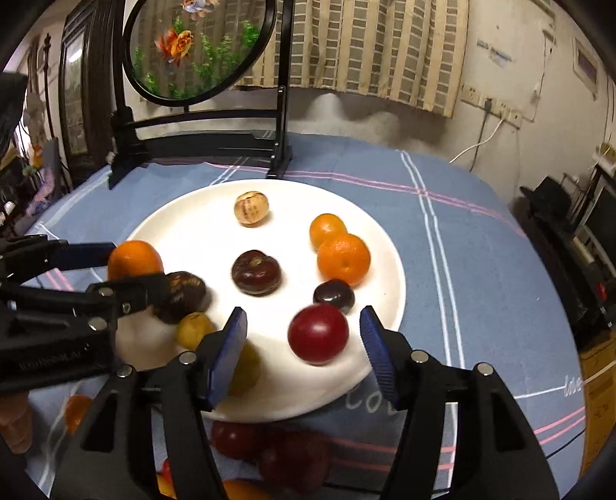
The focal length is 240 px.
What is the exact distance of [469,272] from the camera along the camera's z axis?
211mm

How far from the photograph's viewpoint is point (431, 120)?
2.463 feet

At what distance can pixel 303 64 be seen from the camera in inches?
25.24

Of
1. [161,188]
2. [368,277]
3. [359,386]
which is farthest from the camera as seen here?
[161,188]

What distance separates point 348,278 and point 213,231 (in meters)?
0.151

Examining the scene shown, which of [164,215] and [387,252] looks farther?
[164,215]

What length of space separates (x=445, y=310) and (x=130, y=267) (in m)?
0.254

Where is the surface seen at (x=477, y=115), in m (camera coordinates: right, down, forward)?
(0.714, -0.561, 0.658)

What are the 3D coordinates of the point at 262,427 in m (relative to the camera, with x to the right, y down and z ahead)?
(-0.025, 0.103, 0.108)

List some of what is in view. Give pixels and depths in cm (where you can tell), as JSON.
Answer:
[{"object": "round screen", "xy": [200, 50]}, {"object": "white plate", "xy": [385, 246], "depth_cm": 20.8}, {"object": "red plum", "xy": [318, 332], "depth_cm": 13.2}]

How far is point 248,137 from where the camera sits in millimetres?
342

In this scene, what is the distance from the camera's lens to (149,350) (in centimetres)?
13.4

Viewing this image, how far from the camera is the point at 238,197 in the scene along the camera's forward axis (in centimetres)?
24.7

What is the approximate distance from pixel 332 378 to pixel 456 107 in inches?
41.00

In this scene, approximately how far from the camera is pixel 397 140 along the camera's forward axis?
0.859m

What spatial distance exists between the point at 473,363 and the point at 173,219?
323 millimetres

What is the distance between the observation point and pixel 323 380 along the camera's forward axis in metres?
0.130

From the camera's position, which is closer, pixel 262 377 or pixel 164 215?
pixel 262 377
